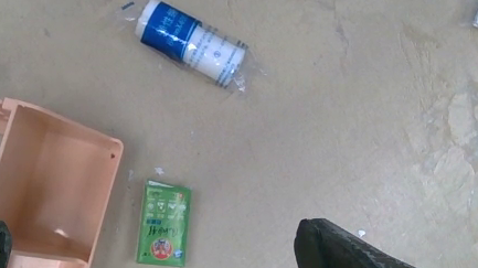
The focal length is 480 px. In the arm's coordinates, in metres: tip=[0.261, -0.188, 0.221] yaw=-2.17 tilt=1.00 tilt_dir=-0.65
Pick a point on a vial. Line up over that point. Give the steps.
Vial: at (191, 44)
Spot straight below the gripper: (152, 230)
Offset right in the picture ≈ 0.026 m
Offset up in the picture ≈ 0.133 m
Picture right, in the arm's axes = (cos(yaw), sin(yaw)) = (cos(-2.17), sin(-2.17)) = (-0.564, -0.826)
Picture up, in the arm's axes = (-sin(yaw), cos(yaw)) = (0.826, -0.564)
Move = offset right × picture right + offset up × picture up = 0.026 × (-0.564, -0.826) + 0.133 × (0.826, -0.564) = (0.095, -0.096) m
Target = tip + move = (0.261, -0.188) + (0.095, -0.096) = (0.356, -0.284) m
Length of the move = √(0.095² + (-0.096)²) = 0.135 m
Already lined up (within 0.02 m)? 0.135 ≥ 0.02, so no
